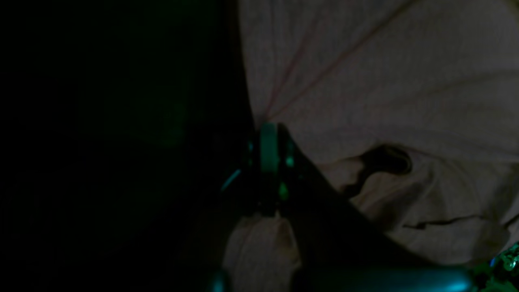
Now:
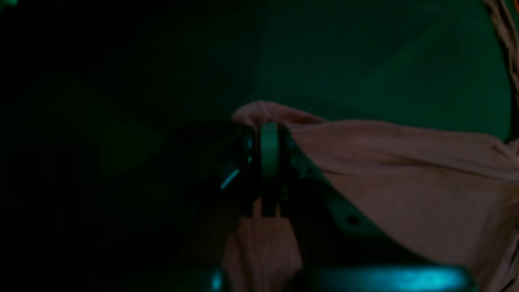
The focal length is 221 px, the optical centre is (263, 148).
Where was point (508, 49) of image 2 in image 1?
out of view
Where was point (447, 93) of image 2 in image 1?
out of view
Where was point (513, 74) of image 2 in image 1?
out of view
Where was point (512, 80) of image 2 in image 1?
out of view
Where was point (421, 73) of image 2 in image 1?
out of view
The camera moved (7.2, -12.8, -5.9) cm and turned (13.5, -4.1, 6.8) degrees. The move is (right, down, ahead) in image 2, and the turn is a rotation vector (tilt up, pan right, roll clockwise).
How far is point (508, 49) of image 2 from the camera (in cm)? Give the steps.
In image 1: out of view, so can't triangulate
Depth by eye ≈ 30.6 cm
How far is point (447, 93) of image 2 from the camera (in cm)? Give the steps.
In image 1: out of view, so can't triangulate
Depth by eye ≈ 26.8 cm
